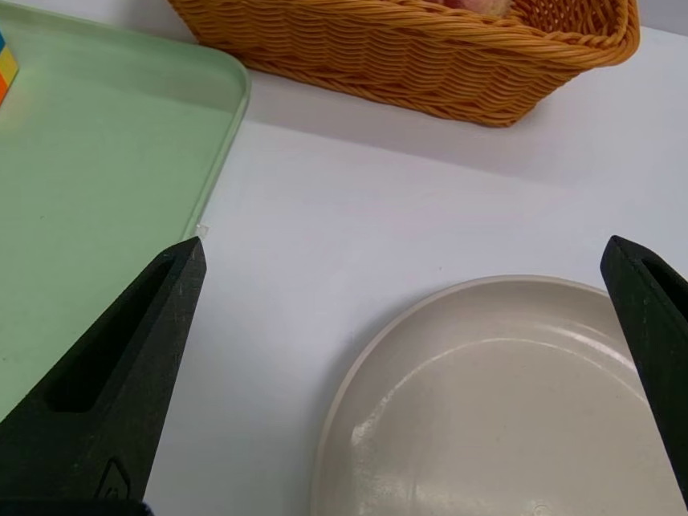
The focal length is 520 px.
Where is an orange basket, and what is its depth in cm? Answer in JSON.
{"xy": [461, 65], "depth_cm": 30.4}
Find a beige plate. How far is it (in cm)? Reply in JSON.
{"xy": [490, 452], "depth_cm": 23.4}
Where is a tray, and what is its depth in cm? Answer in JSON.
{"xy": [4, 223], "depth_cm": 26.7}
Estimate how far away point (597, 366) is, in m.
0.26
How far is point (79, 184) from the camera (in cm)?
28.7
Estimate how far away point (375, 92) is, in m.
0.35
